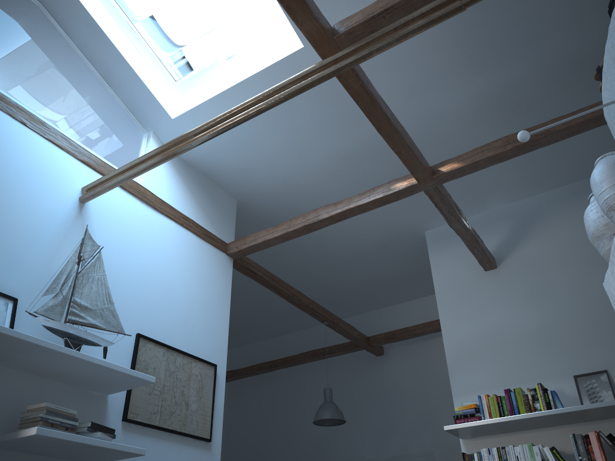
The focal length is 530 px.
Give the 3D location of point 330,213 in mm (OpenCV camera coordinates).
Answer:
(205, -156, 4852)

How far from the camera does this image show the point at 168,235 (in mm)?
4736

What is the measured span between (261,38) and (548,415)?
3976 millimetres

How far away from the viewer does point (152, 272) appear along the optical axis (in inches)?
174

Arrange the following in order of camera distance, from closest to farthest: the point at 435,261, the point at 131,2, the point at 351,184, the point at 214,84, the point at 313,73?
the point at 313,73, the point at 214,84, the point at 351,184, the point at 435,261, the point at 131,2

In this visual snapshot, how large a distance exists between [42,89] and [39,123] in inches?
15.6

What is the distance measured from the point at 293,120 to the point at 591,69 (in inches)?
101

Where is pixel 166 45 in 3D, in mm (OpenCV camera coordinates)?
(-2034, -2656, 7660)

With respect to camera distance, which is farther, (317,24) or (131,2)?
(131,2)

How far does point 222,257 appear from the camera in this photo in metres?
5.31

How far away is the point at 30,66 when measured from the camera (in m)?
4.10

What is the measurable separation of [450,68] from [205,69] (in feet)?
6.98

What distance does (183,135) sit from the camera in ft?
11.8

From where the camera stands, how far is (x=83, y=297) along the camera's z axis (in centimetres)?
353

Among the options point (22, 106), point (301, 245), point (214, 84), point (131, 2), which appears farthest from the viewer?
point (131, 2)

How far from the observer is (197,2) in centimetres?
740

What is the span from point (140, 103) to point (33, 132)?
1185 millimetres

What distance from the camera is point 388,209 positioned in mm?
6067

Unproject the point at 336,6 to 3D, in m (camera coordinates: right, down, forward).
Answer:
(0.22, -1.69, 4.01)

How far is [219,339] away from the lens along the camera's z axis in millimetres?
4881

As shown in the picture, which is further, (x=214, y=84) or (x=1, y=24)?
(x=214, y=84)

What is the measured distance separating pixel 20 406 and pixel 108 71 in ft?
9.46
